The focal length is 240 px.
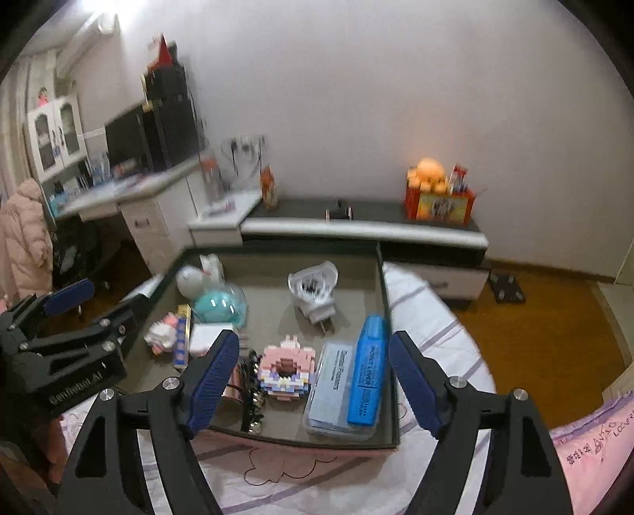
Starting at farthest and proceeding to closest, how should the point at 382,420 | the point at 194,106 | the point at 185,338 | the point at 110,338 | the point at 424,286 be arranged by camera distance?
the point at 194,106 > the point at 424,286 > the point at 185,338 > the point at 382,420 > the point at 110,338

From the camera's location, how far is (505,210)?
1.120 meters

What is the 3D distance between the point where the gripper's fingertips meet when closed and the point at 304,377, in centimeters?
9.3

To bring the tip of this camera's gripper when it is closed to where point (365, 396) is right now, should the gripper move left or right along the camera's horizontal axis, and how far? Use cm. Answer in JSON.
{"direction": "right", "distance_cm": 3.9}

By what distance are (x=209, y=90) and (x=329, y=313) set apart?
1411 mm

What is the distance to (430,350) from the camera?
0.236 metres

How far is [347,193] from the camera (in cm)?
129.5

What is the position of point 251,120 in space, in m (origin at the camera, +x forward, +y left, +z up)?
(1.105, 0.327, 0.811)

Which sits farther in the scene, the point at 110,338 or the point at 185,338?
the point at 185,338

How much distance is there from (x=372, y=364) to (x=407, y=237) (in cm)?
90.2

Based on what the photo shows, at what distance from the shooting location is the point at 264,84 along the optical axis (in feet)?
3.161

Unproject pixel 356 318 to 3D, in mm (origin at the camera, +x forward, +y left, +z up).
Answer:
(281, -52, -55)

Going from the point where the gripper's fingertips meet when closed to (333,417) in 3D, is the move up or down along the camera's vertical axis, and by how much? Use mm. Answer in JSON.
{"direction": "down", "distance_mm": 77}

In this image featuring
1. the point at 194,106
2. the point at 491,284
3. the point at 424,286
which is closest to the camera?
the point at 424,286

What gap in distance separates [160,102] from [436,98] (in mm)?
1350

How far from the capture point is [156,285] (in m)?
0.270

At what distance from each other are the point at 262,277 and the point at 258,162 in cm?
112.3

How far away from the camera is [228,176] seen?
133.1 centimetres

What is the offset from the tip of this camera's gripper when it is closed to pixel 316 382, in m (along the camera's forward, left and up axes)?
(0.066, -0.002, -0.059)

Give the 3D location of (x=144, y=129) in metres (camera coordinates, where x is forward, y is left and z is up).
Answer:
(0.846, 0.838, 0.707)

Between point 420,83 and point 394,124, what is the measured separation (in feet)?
0.902

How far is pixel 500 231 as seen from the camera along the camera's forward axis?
1.211m

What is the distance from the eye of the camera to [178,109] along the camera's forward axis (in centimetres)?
92.0

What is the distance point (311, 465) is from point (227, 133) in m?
1.459

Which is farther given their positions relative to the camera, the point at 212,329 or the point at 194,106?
the point at 194,106

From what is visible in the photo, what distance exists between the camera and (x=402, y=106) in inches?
36.84
